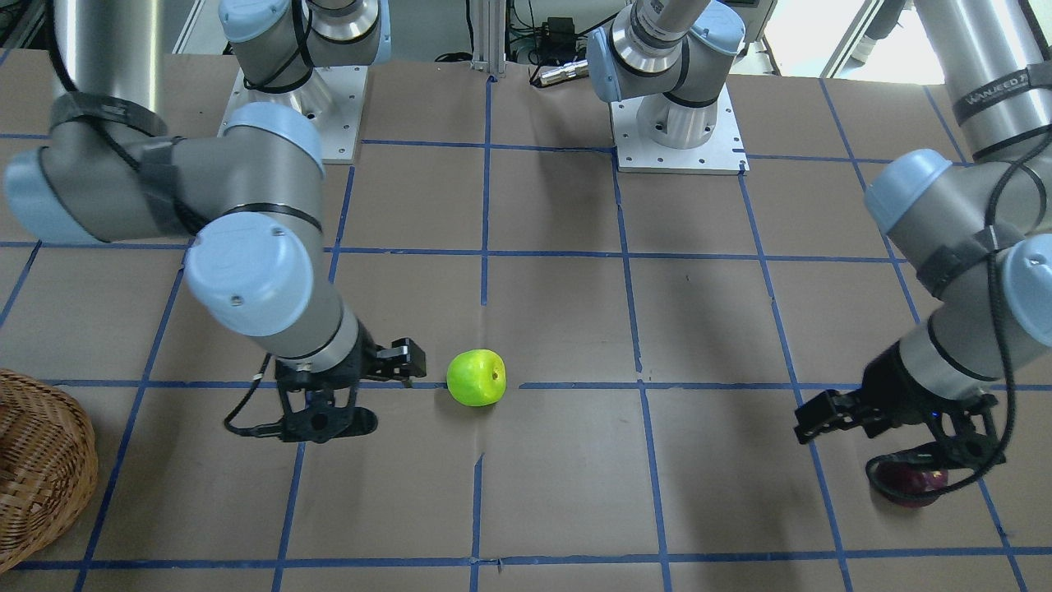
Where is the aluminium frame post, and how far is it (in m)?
(489, 55), 1.160 m
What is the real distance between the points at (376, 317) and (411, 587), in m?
0.392
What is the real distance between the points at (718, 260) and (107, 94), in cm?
85.5
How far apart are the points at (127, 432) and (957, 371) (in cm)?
98.1
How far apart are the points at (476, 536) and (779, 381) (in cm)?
50.4
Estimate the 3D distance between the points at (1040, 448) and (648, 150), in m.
0.768
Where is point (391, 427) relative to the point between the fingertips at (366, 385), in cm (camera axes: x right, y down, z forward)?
-0.3, 8.0, 13.6
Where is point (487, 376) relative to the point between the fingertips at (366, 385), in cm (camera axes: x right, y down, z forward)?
13.5, 0.4, 11.1
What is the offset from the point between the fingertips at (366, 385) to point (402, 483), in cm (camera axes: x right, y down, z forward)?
2.0, 14.7, 9.9
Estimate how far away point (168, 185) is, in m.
0.427
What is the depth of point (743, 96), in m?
1.195
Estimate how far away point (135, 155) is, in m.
0.429
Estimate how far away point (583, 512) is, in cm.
77.0
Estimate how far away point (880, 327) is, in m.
0.936
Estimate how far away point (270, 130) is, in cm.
45.2
